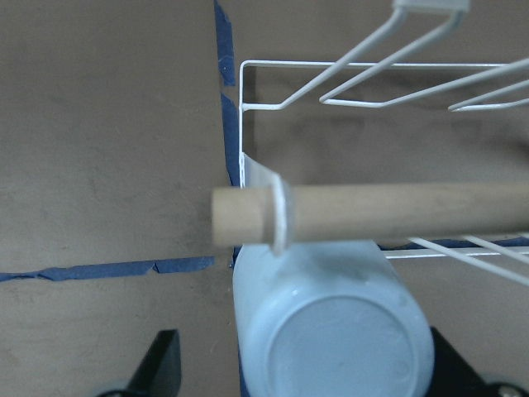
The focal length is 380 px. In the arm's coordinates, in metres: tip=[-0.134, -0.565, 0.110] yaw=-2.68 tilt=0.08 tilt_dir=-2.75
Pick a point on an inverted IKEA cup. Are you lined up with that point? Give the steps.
Inverted IKEA cup: at (335, 330)
Going straight down, the gripper lands at: (271, 266)
Offset right in the picture ≈ 0.003 m
Offset up in the picture ≈ 0.029 m (measured parallel to the ground, though from here the point appears below the landing spot)
Picture right, in the arm's axes = (cos(yaw), sin(yaw)) = (cos(-2.68), sin(-2.68)) = (-0.895, -0.445)
Picture up, in the arm's axes = (-sin(yaw), cos(yaw)) = (0.445, -0.895)
Move = offset right × picture right + offset up × picture up = 0.003 × (-0.895, -0.445) + 0.029 × (0.445, -0.895) = (0.010, -0.027) m
Goal = tip + move = (-0.134, -0.565) + (0.010, -0.027) = (-0.124, -0.592) m
Length of the move = √(0.010² + (-0.027)²) = 0.029 m
Lined up (within 0.02 m)? 0.029 ≥ 0.02, so no
